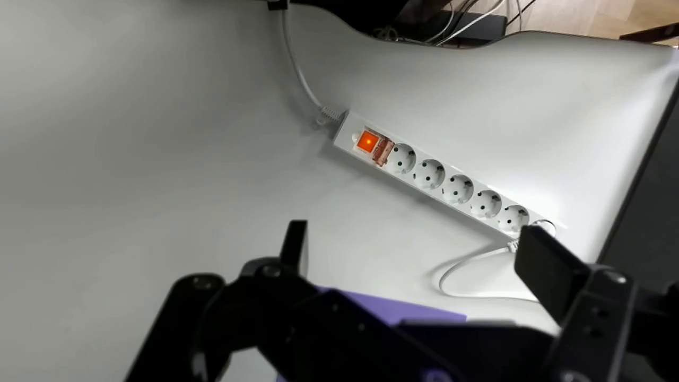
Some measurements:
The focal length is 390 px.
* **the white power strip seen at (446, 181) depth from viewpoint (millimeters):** 485
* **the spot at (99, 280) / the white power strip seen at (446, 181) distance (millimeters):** 507
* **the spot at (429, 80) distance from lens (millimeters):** 491
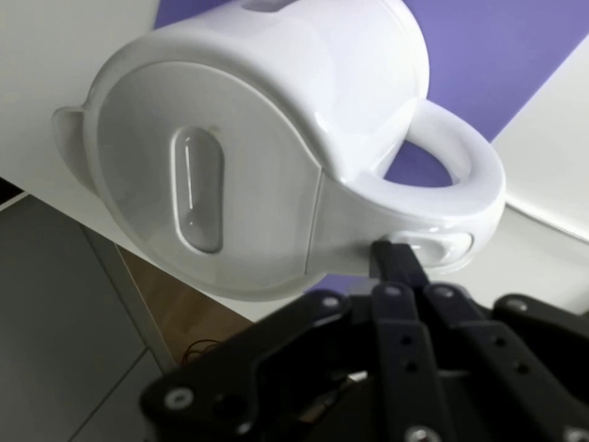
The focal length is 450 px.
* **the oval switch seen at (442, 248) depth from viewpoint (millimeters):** 174
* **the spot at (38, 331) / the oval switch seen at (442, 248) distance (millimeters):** 1633
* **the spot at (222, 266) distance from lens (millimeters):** 203
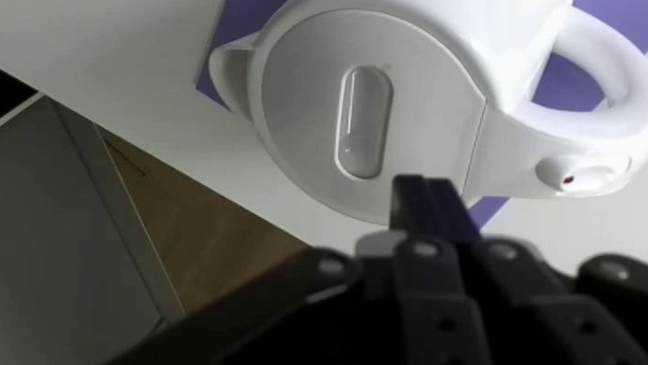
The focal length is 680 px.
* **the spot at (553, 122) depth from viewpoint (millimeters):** 281
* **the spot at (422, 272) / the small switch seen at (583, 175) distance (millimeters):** 186
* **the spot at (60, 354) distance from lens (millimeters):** 1768
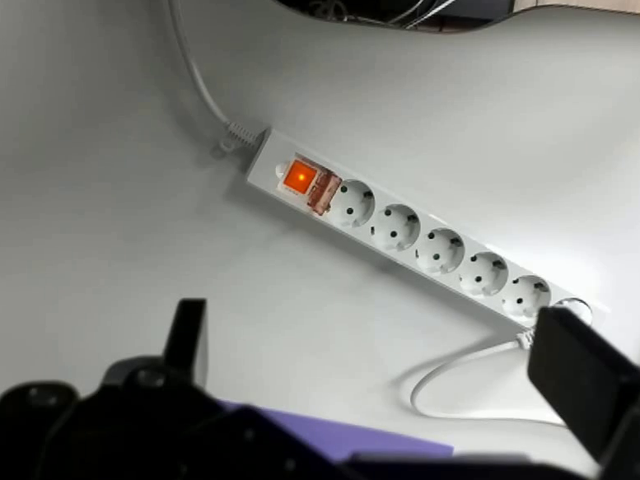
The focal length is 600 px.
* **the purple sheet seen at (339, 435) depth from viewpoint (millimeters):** 579
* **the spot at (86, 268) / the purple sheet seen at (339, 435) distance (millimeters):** 284
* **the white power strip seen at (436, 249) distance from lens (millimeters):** 512
